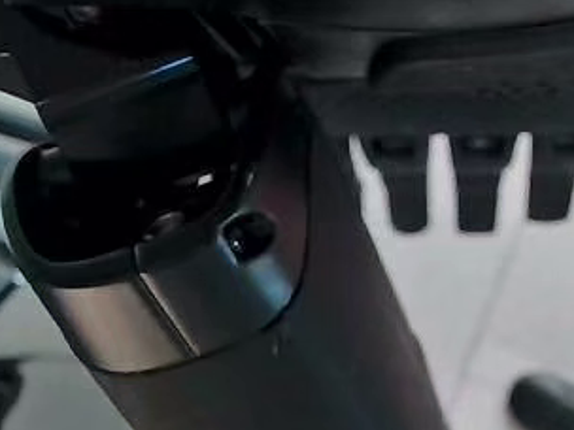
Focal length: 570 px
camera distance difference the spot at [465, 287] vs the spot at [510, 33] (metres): 0.56
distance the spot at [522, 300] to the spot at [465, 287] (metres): 0.07
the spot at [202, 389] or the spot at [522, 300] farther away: spot at [522, 300]
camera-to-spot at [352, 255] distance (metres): 0.07
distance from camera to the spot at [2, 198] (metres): 0.07
